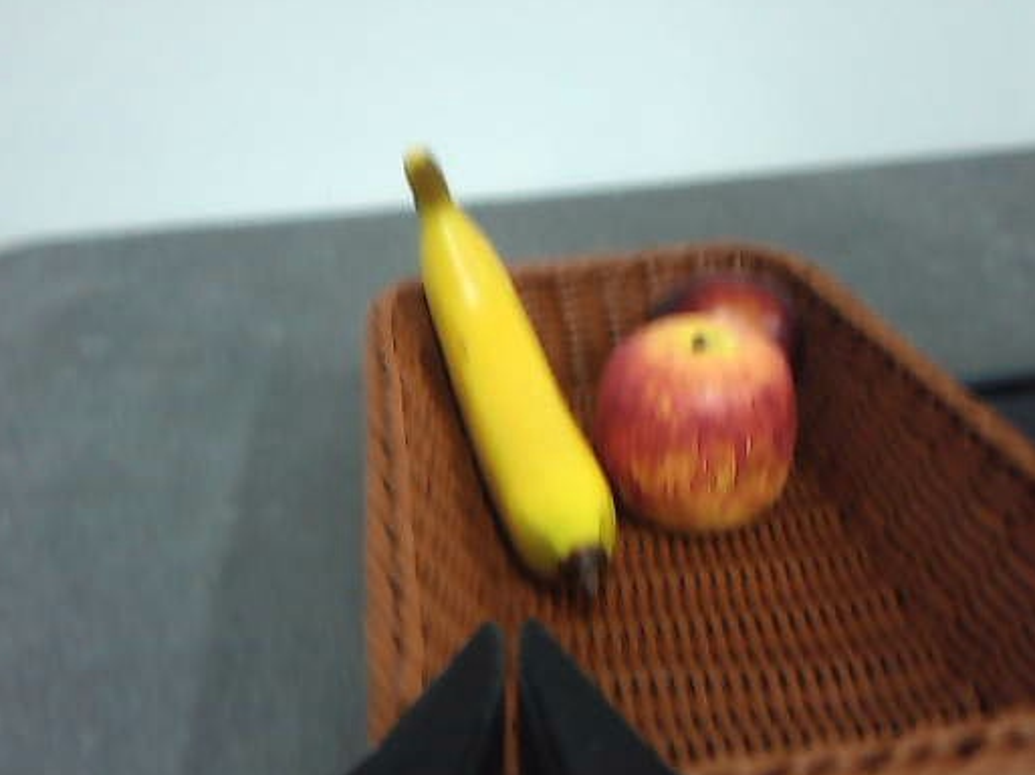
will need to grip the yellow banana at (547,483), how wide is it
3.7 cm
Check whether the red apple at (695,408) measures more than 5 cm from side to side.
yes
Report the depth value at the red apple at (695,408).
29.4 cm
the depth at the yellow banana at (547,483)?
28.8 cm
